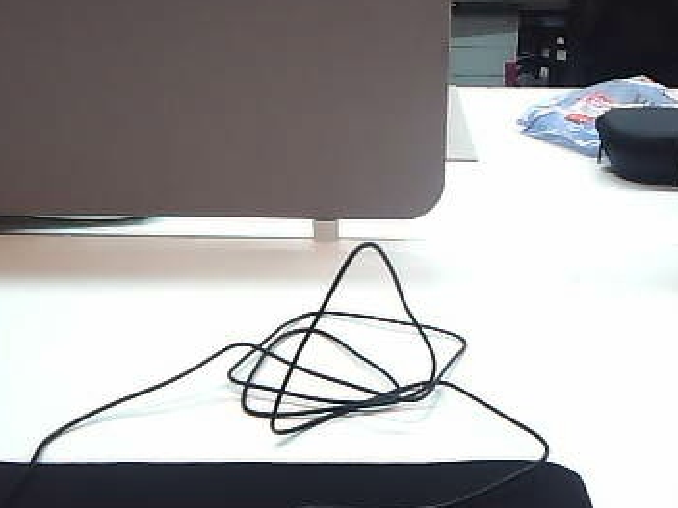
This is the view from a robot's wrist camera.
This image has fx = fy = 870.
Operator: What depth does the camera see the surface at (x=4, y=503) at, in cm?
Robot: Somewhere near 41.4 cm.
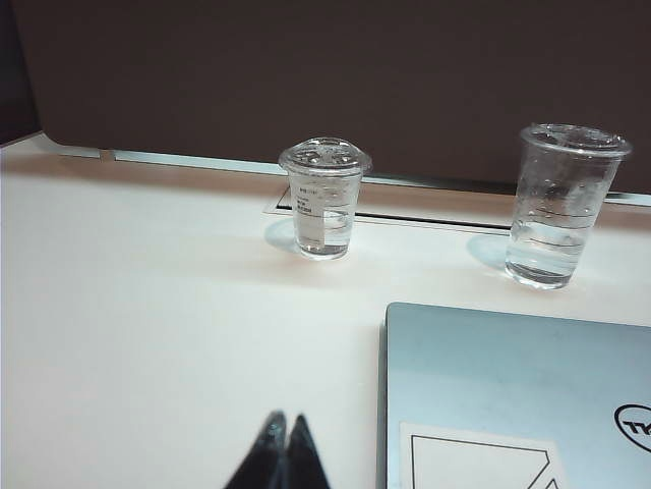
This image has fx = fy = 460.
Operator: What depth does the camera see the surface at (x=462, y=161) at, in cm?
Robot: Somewhere near 69.1 cm.
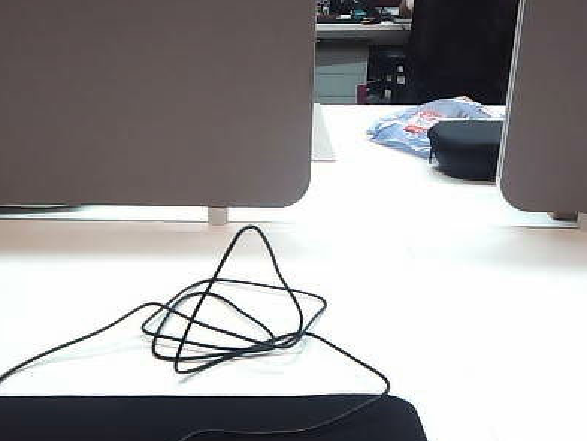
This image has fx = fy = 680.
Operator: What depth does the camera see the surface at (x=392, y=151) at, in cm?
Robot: Somewhere near 106.7 cm.
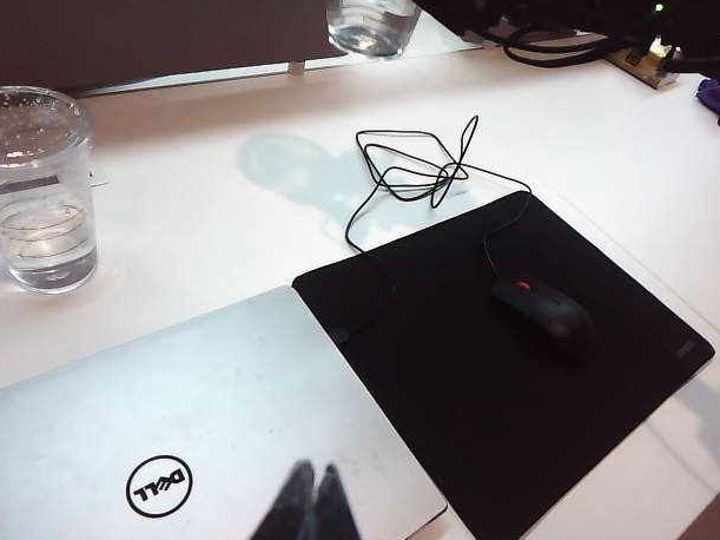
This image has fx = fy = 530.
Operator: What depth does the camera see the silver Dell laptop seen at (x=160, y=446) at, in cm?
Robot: Somewhere near 36.9 cm.
